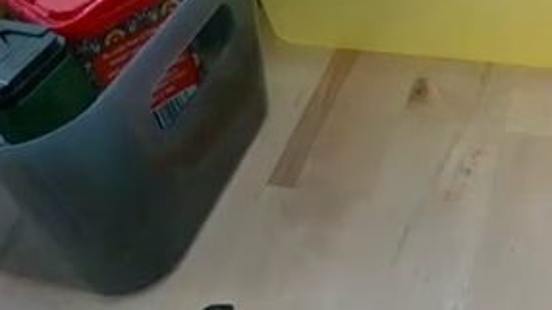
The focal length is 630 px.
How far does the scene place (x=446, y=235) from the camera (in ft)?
0.718

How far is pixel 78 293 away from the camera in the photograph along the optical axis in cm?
23.4

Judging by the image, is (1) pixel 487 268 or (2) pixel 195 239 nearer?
(1) pixel 487 268

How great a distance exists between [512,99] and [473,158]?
0.040 metres

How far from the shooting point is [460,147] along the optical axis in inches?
9.77

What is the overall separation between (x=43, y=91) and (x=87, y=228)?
0.140ft

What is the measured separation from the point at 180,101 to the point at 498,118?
130 millimetres

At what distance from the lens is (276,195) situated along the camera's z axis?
0.250 metres

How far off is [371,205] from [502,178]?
0.052 meters

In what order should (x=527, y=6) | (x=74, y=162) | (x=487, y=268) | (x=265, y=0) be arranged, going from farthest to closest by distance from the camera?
(x=265, y=0) > (x=527, y=6) > (x=487, y=268) > (x=74, y=162)

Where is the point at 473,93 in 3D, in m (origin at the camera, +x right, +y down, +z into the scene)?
(0.087, -0.027, 0.270)

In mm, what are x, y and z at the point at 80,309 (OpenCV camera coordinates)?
(-69, 56, 229)

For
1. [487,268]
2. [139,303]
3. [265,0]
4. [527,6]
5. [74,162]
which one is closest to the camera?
[74,162]

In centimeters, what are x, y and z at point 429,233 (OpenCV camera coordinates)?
(5.6, 2.9, 22.1)

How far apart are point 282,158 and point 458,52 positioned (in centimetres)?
9.6

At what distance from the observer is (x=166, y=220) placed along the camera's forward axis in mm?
224

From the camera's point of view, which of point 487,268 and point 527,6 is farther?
point 527,6

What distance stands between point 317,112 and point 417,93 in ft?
0.149

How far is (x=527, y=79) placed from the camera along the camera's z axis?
0.270 m

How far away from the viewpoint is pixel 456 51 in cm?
28.3

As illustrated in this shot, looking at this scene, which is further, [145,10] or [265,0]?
[265,0]

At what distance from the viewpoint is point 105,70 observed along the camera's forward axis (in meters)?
0.214

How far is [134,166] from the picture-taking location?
0.201 m
